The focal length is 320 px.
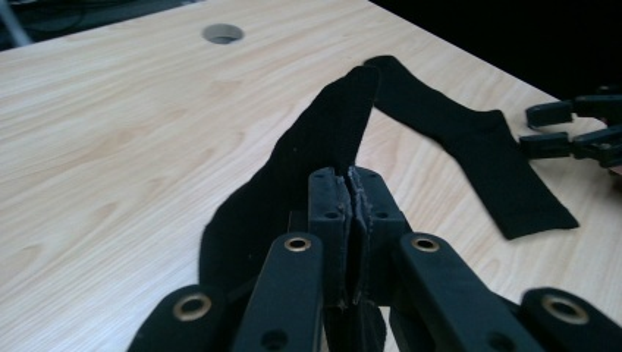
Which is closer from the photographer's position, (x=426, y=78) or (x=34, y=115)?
(x=34, y=115)

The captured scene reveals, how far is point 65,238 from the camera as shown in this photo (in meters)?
0.211

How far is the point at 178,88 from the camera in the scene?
319 millimetres

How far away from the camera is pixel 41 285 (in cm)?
19.2

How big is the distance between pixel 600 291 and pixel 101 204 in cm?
37.4

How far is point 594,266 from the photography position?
0.249 metres

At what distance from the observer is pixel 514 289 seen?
9.02 inches

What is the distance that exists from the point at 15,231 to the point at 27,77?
0.176 metres

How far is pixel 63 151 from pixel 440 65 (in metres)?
0.420

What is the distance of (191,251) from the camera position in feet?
0.714

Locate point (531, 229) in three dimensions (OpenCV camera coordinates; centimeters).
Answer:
(18.1, 4.4, 25.9)

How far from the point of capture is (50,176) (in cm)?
23.9

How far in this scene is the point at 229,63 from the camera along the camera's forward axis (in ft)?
1.169

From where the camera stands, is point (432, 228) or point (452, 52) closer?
point (432, 228)

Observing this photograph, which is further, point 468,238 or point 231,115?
point 231,115

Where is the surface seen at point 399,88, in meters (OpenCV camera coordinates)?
(0.101, -0.100, 0.363)

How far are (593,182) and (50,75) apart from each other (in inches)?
21.21

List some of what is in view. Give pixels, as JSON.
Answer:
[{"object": "black knitted sock", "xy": [294, 182]}]
